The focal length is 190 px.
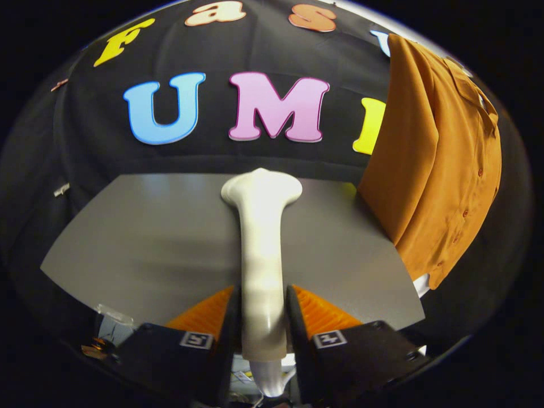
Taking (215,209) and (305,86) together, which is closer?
(215,209)

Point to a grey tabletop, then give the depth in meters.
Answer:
[153, 243], 0.180 meters

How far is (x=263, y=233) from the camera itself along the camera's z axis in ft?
0.56

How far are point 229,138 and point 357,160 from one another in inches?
21.67

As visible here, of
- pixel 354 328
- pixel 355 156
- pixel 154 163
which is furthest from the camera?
pixel 355 156

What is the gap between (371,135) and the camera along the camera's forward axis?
0.68 metres

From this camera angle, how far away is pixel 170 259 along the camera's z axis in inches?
6.56

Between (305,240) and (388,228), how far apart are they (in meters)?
0.13

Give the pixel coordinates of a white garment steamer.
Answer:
(260, 249)

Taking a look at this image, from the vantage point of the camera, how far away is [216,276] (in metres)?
0.16

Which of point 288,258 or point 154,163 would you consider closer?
point 288,258

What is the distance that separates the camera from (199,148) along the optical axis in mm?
587

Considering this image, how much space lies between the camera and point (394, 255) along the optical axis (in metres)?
0.20

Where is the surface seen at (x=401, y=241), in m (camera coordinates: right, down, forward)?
(0.188, 0.059, 0.216)

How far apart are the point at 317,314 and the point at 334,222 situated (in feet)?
0.57

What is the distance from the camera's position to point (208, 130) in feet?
1.82

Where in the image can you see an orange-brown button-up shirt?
(436, 170)

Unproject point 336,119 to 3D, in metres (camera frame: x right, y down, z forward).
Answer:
(0.253, -0.378, 0.620)

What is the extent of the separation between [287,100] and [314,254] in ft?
1.93

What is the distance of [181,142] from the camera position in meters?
0.56
